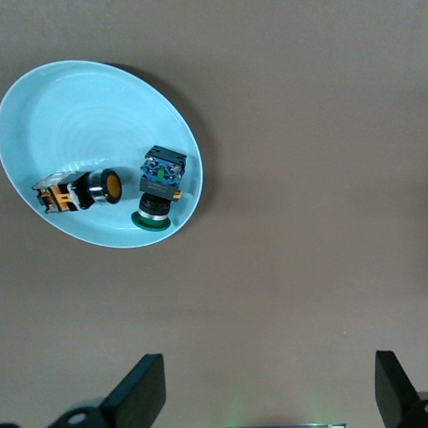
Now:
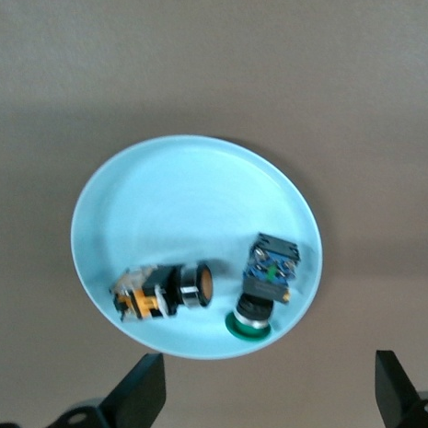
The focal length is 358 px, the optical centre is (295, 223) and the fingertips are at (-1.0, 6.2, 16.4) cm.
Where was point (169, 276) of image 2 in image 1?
[80, 178]
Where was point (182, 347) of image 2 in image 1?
[97, 236]
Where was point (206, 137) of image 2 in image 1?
[99, 63]
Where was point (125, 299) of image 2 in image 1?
[46, 194]
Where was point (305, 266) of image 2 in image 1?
[193, 173]
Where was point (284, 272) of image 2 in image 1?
[171, 175]
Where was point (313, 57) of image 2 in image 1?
out of view
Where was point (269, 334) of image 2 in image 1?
[169, 227]
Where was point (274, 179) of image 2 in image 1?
[161, 102]
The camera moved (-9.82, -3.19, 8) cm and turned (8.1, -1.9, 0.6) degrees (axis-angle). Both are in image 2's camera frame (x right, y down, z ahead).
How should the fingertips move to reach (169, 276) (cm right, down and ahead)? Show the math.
Match in image 1: (80, 178)
Lens distortion: small
Corrected for the turn = (80, 178) rotated by (-8.1, 1.9, -0.6) degrees = (97, 231)
Shift in x = 97 - 169 = -72 px
Pixels from centre = 97 - 295 = -198 px
Depth = (focal length * move right - pixels from centre * move ahead) / shift = (358 * (-9.82) - (-198) * 8) / (-72) = (-3515.56 - (-1584)) / (-72) = -1931.56 / (-72) = 26.8 cm
Right of the camera = (x - centre x) * depth / focal length = (169 - 295) * 26.8 / 358 = -9.4 cm
Down from the camera = (y - centre y) * depth / focal length = (276 - 223) * 26.8 / 358 = 4.0 cm
Offset = (right, down, depth) - fingertips = (-9.4, 4.0, 26.8) - (-1.0, 6.2, 16.4) = (-8.4, -2.2, 10.4) cm
Between the fingers? no
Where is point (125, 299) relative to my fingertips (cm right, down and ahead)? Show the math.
Match in image 1: (46, 194)
Lens distortion: small
Corrected for the turn = (46, 194) rotated by (-8.1, 1.9, -0.6) degrees = (63, 247)
Shift in x = 63 - 125 = -62 px
Pixels from centre = 63 - 295 = -232 px
Depth = (focal length * move right - pixels from centre * move ahead) / shift = (358 * (-9.82) - (-232) * 8) / (-62) = (-3515.56 - (-1856)) / (-62) = -1659.56 / (-62) = 26.8 cm
Right of the camera = (x - centre x) * depth / focal length = (125 - 295) * 26.8 / 358 = -12.7 cm
Down from the camera = (y - centre y) * depth / focal length = (299 - 223) * 26.8 / 358 = 5.7 cm
Offset = (right, down, depth) - fingertips = (-12.7, 5.7, 26.8) - (-1.0, 6.2, 16.4) = (-11.7, -0.5, 10.4) cm
Between the fingers? no
